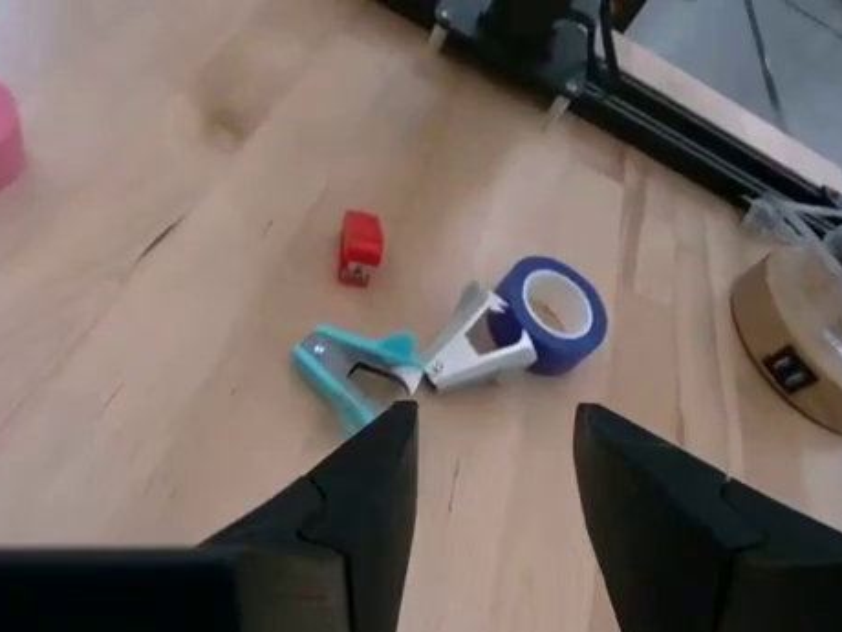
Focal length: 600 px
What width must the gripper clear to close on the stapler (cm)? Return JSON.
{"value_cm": 2.2}

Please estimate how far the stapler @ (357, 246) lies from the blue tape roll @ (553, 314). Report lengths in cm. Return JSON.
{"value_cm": 10.7}

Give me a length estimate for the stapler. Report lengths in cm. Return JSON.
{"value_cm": 3.8}

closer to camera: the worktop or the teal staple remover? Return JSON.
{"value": "worktop"}

